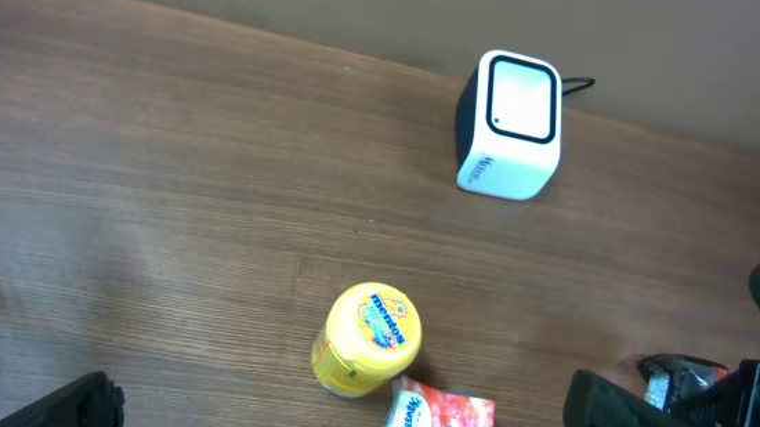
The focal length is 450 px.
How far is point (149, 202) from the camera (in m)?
0.377
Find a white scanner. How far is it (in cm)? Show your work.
Position in the image: (509, 114)
Opposite edges: (506, 198), (510, 53)
Size in pixels = √((510 − 506)² + (198 − 53)²) = 145 px
Real size ≈ 14.1 cm
Depth = focal length × real size ÷ size in pixels = 450 × 14.1 ÷ 145 = 43.8 cm
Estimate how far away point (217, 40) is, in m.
0.492
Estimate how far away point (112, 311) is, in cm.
32.6
